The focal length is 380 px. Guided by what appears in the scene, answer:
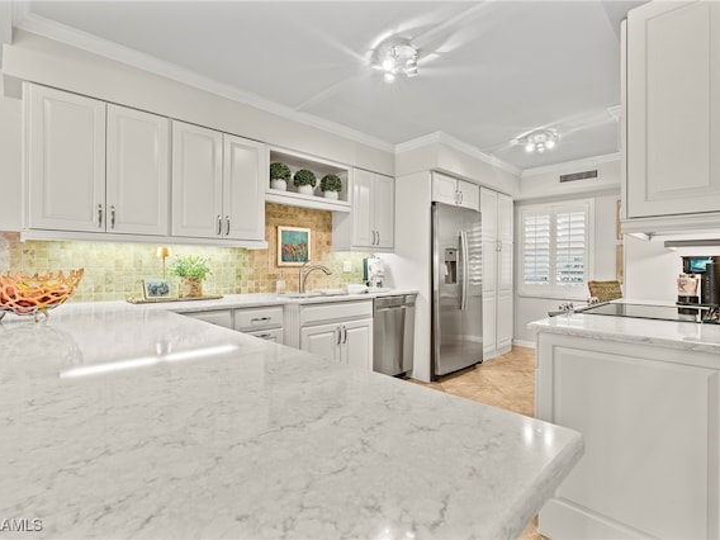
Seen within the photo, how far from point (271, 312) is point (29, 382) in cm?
214

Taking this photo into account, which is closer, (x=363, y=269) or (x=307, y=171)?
(x=307, y=171)

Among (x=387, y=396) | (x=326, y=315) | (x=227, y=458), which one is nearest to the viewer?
(x=227, y=458)

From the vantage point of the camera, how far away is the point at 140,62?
2.49 m

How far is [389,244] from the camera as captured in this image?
4199mm

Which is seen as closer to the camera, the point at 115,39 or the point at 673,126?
the point at 673,126

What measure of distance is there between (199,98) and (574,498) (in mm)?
3296

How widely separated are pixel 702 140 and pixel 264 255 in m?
3.02

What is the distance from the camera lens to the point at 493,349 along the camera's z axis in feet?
15.9

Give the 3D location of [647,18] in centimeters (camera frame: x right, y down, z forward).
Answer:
(125, -109, 164)

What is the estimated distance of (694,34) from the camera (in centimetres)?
152

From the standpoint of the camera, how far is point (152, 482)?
1.31 ft

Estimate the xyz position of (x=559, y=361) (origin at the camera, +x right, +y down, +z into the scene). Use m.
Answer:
(0.91, 0.42, 1.72)

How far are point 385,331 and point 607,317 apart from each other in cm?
206

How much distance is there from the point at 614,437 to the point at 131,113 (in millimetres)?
3216

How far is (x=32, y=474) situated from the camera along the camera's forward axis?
409mm

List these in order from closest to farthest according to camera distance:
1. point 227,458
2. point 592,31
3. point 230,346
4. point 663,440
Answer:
point 227,458 < point 230,346 < point 663,440 < point 592,31

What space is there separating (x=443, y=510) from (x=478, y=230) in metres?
4.30

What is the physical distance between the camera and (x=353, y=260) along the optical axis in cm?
427

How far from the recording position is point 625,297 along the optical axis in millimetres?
3072

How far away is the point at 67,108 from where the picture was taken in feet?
7.41

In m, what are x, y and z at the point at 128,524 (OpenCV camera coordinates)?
(-0.20, 0.22, 0.33)

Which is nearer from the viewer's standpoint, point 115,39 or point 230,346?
point 230,346
